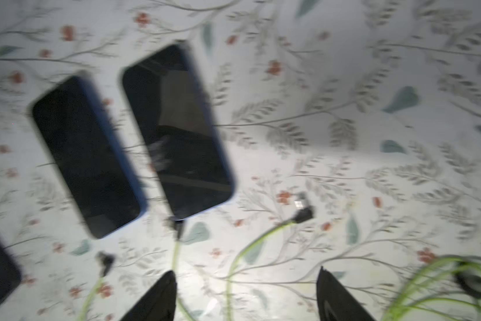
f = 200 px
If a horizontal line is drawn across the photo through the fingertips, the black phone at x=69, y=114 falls above it.
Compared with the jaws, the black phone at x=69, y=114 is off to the left.
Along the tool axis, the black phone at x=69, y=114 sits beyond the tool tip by 13.6cm.
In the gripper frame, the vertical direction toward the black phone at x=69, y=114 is up.
